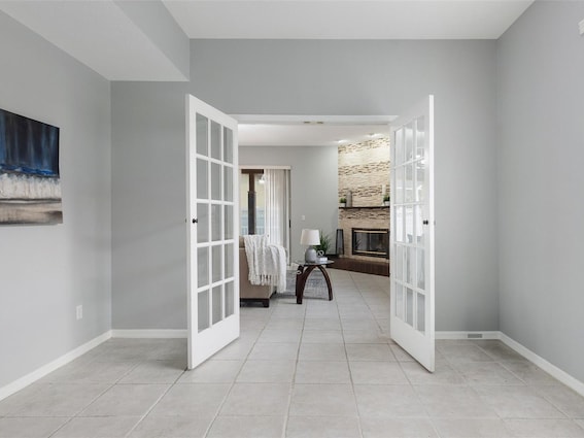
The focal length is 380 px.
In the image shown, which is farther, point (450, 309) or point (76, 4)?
point (450, 309)

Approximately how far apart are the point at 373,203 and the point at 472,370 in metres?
5.58

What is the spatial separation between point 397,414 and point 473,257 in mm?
1878

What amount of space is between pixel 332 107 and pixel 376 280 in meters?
4.13

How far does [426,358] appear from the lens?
2754 mm

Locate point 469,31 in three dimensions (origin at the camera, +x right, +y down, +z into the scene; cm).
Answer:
(159, -168, 333)

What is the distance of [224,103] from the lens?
3.62 metres

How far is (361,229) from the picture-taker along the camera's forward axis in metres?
8.25

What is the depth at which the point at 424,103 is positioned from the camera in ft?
9.27

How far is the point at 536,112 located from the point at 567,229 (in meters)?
0.95

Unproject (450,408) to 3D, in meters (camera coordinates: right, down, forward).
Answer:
(0.94, 1.12, 2.20)

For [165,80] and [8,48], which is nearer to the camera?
[8,48]

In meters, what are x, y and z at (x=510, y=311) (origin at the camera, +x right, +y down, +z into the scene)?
(1.92, 0.81, 3.25)

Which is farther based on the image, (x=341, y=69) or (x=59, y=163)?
(x=341, y=69)

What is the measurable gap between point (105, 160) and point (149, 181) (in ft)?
1.43

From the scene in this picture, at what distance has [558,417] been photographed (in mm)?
2070

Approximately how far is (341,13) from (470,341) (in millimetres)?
3079

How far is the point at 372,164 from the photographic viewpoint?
811 cm

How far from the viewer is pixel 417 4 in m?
2.94

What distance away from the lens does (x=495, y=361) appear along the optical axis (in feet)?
9.54

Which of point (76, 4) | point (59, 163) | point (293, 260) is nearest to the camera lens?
point (76, 4)

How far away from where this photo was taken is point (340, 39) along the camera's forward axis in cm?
354

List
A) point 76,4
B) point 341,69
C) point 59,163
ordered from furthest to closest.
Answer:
point 341,69
point 59,163
point 76,4
